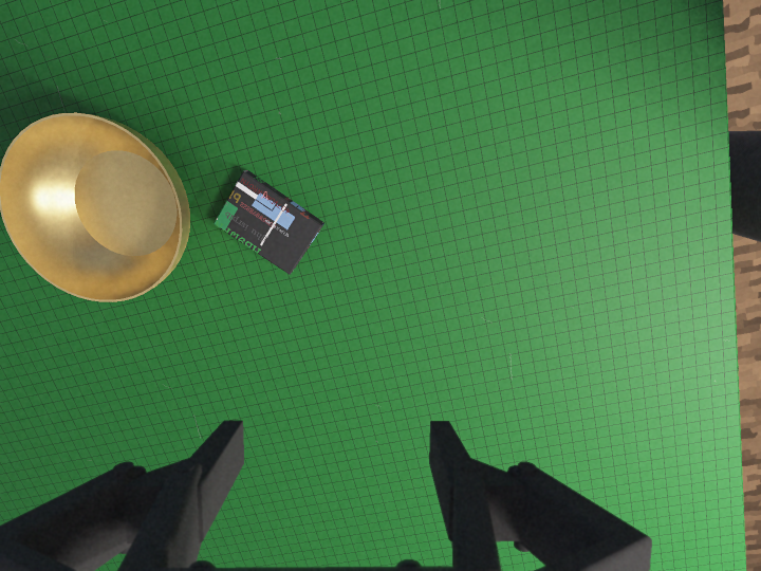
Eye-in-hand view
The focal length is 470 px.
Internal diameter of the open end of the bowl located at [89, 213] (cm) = 10.4
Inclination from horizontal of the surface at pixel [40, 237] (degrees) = 68
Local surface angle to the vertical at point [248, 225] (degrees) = 90
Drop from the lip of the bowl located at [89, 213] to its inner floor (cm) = 3.4
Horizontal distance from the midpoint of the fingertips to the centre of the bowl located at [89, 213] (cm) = 16.8
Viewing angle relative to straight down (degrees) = 18
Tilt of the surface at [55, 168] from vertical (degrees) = 43
